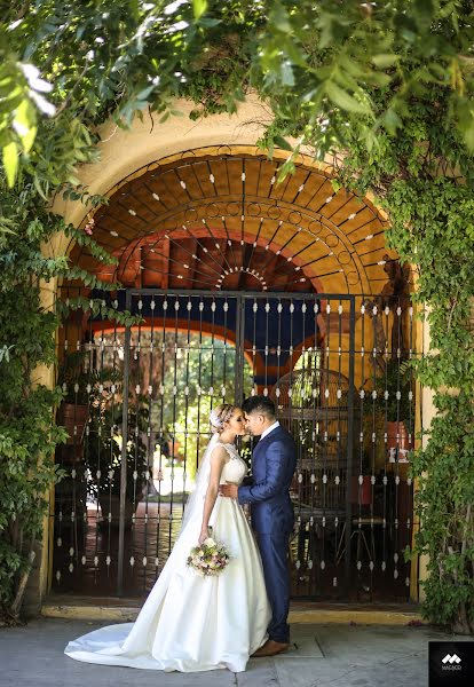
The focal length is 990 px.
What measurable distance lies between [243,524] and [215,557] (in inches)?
17.3

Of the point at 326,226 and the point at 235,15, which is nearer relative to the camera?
the point at 235,15

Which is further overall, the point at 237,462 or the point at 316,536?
the point at 316,536

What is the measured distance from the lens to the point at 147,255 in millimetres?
13250

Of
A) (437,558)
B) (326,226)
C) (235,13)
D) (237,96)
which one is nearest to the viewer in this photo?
(237,96)

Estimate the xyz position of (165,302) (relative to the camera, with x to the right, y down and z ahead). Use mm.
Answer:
(-608, -346, 8391)

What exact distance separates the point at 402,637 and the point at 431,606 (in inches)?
12.4

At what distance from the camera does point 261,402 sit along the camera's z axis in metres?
6.74

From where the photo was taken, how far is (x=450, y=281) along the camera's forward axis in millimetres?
7363

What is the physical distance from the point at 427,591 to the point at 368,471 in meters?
3.18

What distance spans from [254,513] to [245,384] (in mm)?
11293

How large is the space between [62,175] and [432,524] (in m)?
3.87

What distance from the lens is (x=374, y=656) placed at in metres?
6.70

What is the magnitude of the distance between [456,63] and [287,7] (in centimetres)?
93

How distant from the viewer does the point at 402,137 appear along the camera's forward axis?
738 cm

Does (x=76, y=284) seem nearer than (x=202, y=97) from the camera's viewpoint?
No

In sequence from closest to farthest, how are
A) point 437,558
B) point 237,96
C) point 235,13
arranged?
point 237,96 < point 235,13 < point 437,558

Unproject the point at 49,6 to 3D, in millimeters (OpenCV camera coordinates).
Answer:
(-1165, -2099, 6145)

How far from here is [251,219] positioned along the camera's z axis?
40.7 ft

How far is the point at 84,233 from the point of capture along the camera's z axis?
25.6 ft

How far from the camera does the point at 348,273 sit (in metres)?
11.9

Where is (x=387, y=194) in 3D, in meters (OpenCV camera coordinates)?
(1.16, -1.15, 7.59)

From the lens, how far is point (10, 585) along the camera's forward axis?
7.32m
